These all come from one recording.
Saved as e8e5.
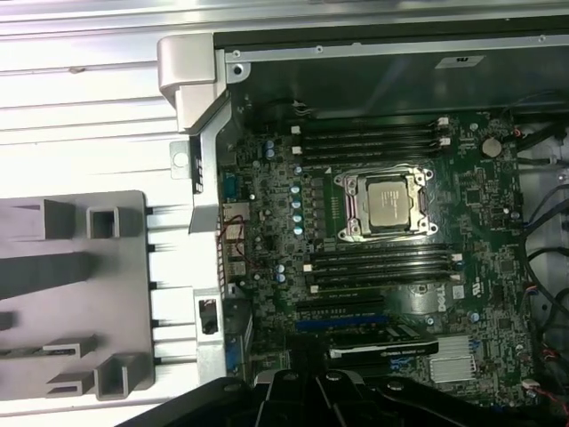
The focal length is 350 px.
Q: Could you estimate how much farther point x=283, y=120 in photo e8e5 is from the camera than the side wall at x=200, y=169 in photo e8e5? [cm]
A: roughly 13.4 centimetres
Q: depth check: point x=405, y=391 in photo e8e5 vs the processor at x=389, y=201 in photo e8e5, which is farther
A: the processor at x=389, y=201 in photo e8e5
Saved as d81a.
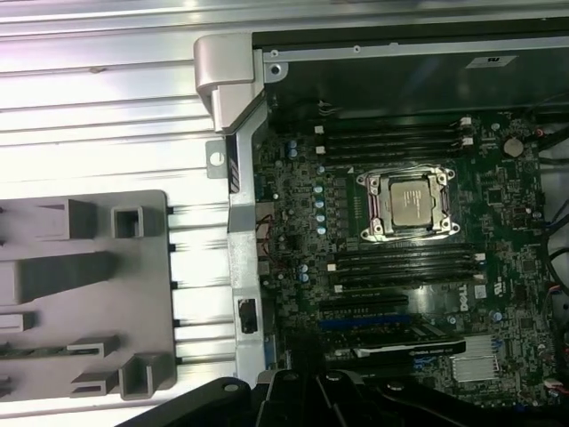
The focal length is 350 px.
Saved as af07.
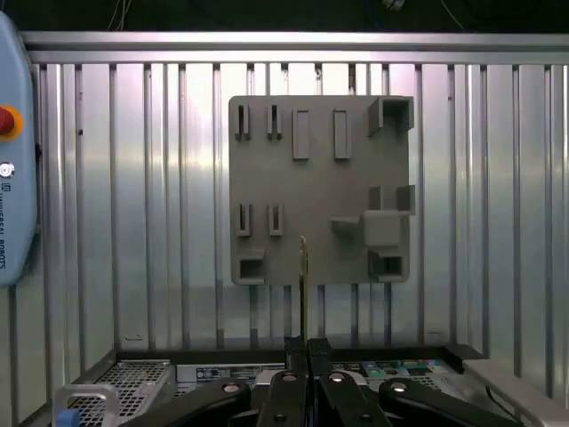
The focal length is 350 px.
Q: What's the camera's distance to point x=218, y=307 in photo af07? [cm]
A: roughly 41.1 centimetres
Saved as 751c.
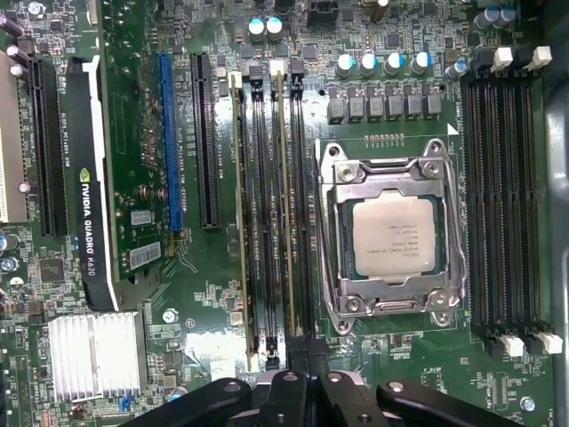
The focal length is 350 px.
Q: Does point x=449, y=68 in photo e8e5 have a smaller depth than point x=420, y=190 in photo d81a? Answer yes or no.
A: yes
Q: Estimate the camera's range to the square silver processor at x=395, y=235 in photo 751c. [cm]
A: roughly 18.5 centimetres
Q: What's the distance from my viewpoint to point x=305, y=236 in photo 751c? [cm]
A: roughly 18.9 centimetres
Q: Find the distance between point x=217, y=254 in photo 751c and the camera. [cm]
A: roughly 18.9 centimetres
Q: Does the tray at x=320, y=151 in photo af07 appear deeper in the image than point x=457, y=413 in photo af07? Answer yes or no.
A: yes
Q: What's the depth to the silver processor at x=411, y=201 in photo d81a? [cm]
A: roughly 35.3 centimetres
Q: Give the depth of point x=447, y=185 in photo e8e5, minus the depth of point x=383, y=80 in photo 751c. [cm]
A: 17.1 centimetres
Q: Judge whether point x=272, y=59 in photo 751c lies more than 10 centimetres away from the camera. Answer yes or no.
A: yes
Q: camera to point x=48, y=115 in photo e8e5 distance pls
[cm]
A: roughly 37.6 centimetres
